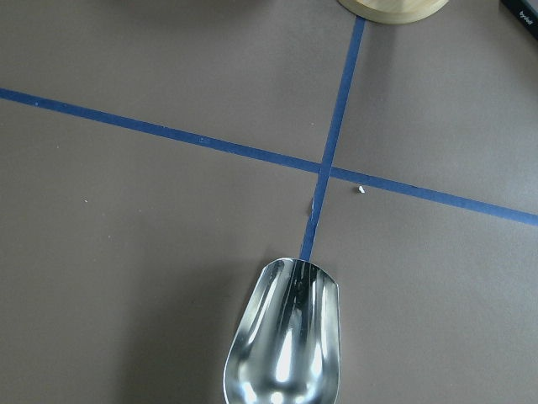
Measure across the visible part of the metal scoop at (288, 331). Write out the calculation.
True size ≈ 9.1 cm
Edges: (237, 331), (339, 331)
Size in the image = 339 - 237 = 102 px
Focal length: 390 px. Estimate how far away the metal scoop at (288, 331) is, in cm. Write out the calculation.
Depth = focal length * true size / size in the image = 390 * 9.1 / 102 = 34.8 cm
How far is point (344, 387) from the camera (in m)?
0.361
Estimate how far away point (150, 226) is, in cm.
36.9
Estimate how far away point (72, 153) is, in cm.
37.4
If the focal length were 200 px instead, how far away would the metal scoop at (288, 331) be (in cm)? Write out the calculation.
Depth = focal length * true size / size in the image = 200 * 9.1 / 102 = 17.8 cm
